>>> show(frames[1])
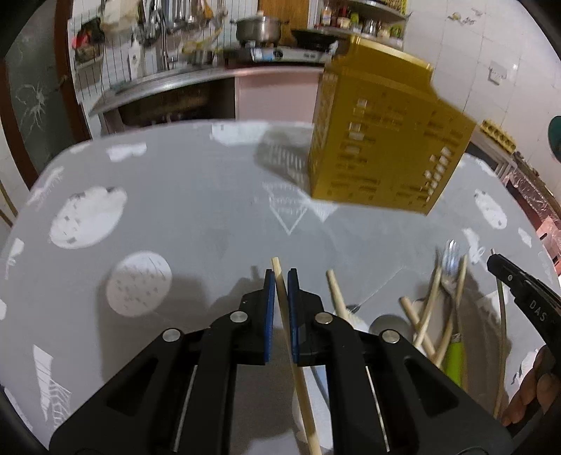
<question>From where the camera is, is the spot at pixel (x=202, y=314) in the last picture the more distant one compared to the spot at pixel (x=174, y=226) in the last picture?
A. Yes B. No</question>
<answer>B</answer>
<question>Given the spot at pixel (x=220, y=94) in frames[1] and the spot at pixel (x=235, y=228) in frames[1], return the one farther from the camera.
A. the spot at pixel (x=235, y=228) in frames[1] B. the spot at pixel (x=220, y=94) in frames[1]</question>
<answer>B</answer>
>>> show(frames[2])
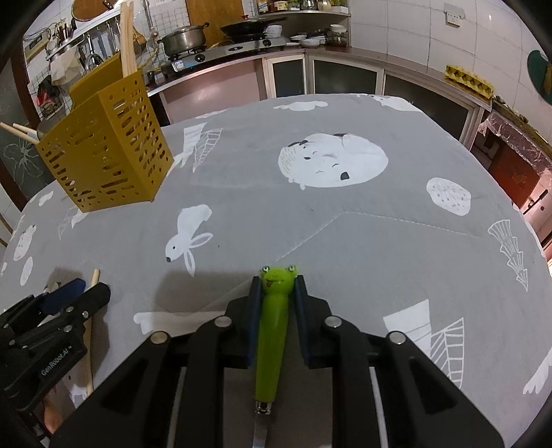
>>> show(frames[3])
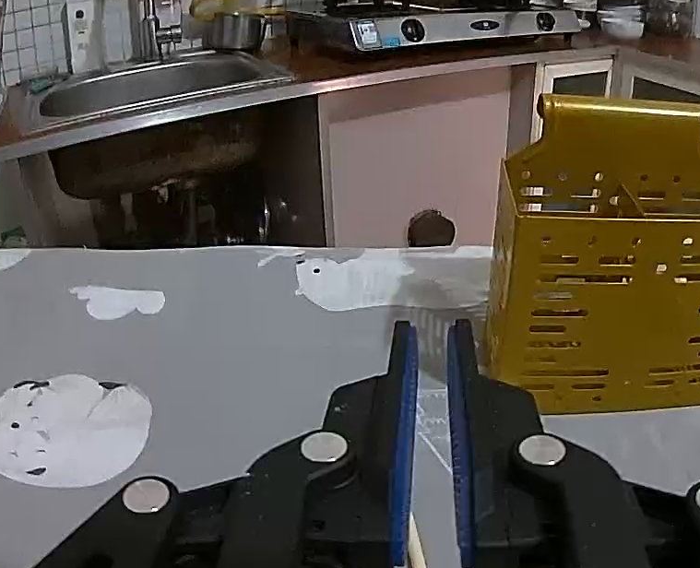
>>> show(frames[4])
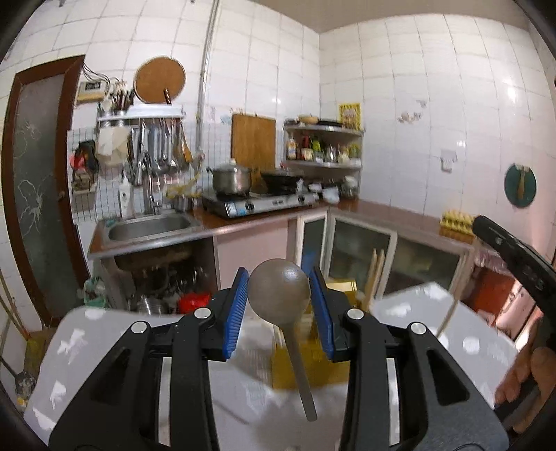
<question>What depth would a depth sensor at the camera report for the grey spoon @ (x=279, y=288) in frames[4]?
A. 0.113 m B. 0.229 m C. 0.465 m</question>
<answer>A</answer>
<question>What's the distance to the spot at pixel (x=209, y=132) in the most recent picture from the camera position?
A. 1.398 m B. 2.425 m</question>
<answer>A</answer>
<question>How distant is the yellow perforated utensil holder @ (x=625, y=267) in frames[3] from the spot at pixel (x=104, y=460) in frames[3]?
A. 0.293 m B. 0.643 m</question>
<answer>A</answer>
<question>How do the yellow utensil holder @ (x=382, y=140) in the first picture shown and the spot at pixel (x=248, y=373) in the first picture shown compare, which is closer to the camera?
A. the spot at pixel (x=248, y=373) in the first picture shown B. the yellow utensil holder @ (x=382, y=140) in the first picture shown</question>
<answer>A</answer>
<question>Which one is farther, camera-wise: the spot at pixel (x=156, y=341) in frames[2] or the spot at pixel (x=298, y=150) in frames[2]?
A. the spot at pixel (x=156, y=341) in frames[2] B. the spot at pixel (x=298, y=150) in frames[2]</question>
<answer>B</answer>
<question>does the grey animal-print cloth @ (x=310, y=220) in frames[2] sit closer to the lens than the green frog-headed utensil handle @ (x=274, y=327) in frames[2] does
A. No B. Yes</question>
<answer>A</answer>
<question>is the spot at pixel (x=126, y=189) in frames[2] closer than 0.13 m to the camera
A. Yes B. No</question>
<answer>B</answer>
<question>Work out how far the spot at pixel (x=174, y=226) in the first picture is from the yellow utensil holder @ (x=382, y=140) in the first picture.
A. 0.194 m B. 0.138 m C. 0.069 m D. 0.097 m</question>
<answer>A</answer>
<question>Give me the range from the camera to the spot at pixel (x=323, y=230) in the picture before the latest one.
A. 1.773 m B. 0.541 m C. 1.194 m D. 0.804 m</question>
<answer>C</answer>
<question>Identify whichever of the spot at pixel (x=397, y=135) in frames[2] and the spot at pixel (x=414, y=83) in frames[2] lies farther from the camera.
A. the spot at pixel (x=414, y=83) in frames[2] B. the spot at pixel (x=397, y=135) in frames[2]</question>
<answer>A</answer>
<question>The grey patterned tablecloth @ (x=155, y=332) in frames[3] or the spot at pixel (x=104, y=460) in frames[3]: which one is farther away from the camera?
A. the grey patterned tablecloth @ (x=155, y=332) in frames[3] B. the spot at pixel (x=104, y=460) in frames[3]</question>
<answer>A</answer>
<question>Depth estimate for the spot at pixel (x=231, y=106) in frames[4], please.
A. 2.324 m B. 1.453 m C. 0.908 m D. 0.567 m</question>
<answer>B</answer>
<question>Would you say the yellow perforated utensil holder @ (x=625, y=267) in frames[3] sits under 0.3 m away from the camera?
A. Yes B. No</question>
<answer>A</answer>
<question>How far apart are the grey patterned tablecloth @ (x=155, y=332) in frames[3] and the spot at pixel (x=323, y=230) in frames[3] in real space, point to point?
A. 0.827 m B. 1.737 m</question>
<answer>A</answer>
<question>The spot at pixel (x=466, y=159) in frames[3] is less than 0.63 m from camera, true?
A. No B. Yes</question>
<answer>A</answer>
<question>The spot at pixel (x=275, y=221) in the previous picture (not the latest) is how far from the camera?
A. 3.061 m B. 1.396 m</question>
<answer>B</answer>
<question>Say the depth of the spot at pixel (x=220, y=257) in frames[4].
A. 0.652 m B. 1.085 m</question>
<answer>B</answer>
